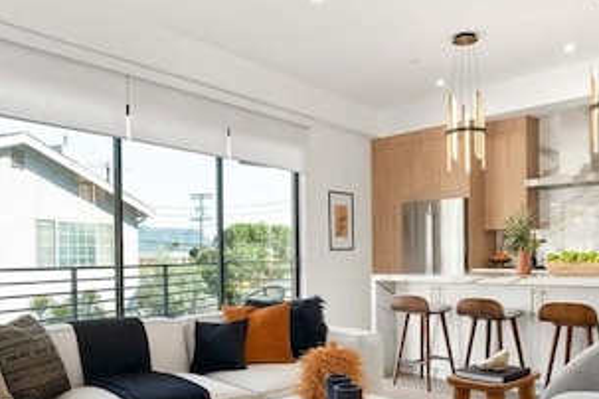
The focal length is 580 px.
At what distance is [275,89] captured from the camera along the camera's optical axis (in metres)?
5.84

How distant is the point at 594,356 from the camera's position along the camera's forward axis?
2652 millimetres

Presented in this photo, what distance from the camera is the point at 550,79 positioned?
574cm

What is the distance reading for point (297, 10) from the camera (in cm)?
452

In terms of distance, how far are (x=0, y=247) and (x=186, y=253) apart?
1.66 m

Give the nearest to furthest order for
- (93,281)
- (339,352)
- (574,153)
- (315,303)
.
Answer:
(339,352) → (315,303) → (93,281) → (574,153)

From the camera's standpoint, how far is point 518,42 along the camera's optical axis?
5063 mm

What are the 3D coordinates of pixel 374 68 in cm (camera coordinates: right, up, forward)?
(73, 123, 575)

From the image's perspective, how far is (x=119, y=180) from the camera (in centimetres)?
476

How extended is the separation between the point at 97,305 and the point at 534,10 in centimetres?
413

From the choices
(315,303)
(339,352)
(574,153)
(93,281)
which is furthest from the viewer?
(574,153)

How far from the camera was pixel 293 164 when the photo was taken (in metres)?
6.12

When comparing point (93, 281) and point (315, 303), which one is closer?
point (315, 303)

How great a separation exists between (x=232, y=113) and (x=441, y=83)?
2265 mm

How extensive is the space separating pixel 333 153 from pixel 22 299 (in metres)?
3.63

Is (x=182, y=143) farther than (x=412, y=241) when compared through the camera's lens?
No

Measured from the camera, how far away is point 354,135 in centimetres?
707

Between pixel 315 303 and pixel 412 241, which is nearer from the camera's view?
pixel 315 303

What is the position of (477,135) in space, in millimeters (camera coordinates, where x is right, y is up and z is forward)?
(1344, 463, 4393)

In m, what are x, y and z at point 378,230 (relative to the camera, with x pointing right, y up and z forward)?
(0.98, -0.40, 7.06)

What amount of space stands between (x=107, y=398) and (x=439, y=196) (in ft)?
15.2

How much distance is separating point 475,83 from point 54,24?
13.2ft

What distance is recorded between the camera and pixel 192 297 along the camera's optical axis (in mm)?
5463
